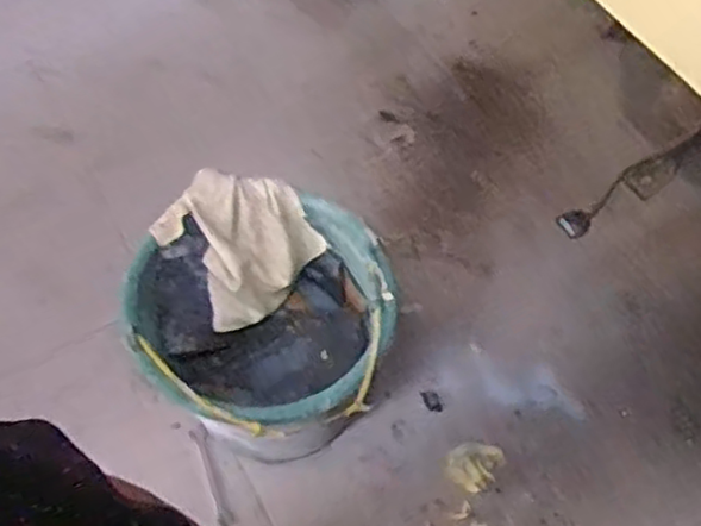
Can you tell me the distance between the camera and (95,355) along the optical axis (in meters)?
1.005

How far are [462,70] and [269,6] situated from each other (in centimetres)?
40.7

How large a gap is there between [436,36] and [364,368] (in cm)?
81.0

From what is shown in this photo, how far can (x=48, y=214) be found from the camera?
1.208 meters

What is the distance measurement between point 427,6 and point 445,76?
170 mm

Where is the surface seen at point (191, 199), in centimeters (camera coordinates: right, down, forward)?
(-17.6, -7.0, 90.0)

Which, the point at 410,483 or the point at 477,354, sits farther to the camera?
the point at 477,354

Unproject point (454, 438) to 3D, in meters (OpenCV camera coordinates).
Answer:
(0.122, 0.207, 0.956)

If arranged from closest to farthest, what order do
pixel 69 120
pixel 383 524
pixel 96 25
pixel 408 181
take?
pixel 383 524, pixel 408 181, pixel 69 120, pixel 96 25

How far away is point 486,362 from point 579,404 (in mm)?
123

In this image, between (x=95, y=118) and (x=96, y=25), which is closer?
(x=95, y=118)

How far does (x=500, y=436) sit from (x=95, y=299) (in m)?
0.561

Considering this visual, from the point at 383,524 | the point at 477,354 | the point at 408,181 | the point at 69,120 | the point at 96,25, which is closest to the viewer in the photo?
the point at 383,524

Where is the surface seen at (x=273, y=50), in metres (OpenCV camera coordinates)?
(-0.139, -0.382, 1.462)

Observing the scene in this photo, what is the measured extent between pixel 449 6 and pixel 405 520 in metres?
0.899

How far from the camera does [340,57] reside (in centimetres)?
145.3

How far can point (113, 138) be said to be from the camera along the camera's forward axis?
128.3cm

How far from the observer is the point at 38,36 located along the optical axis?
58.23 inches

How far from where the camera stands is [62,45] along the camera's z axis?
1485mm

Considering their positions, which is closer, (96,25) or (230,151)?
(230,151)

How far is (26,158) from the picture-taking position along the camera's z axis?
49.53 inches

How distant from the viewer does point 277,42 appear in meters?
1.470

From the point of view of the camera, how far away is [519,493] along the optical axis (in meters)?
0.921
